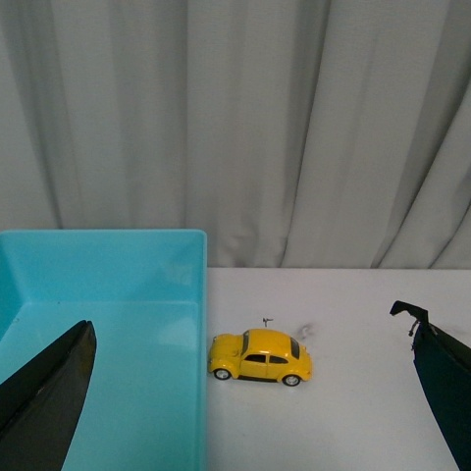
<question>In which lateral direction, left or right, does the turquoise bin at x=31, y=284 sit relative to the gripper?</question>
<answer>left</answer>
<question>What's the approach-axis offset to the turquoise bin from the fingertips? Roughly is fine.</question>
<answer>around 311 millimeters</answer>
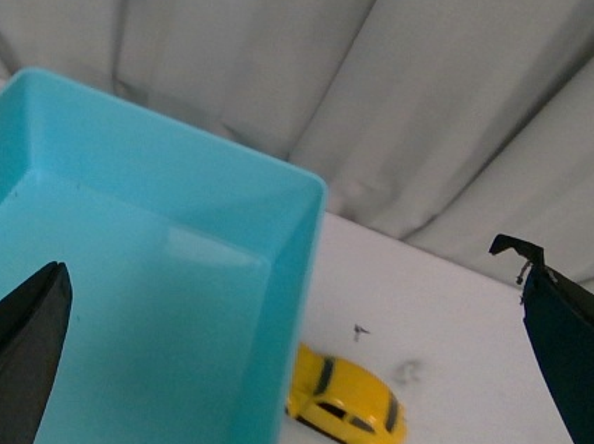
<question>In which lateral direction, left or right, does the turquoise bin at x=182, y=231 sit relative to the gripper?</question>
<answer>left</answer>
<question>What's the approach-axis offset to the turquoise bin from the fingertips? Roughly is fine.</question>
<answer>around 291 millimeters</answer>
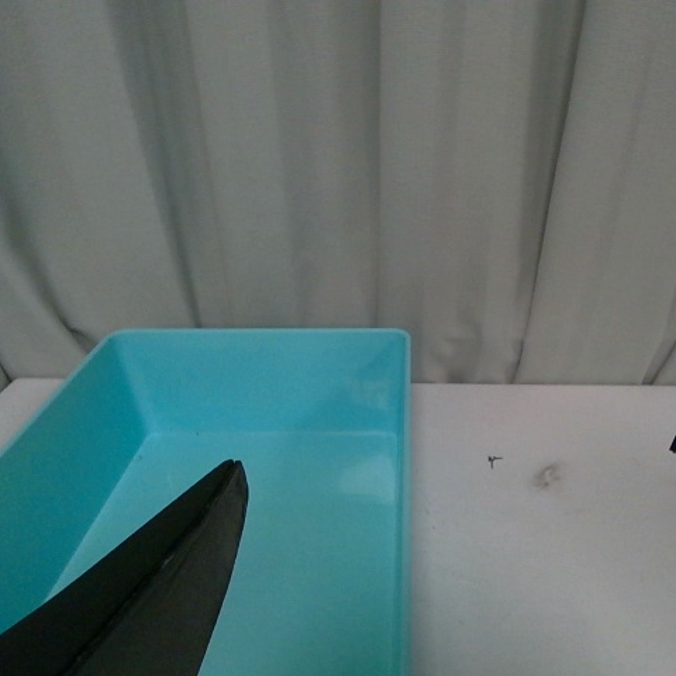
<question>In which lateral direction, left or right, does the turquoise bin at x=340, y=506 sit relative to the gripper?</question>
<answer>left</answer>
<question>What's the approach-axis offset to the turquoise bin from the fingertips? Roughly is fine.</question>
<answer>around 231 millimeters</answer>
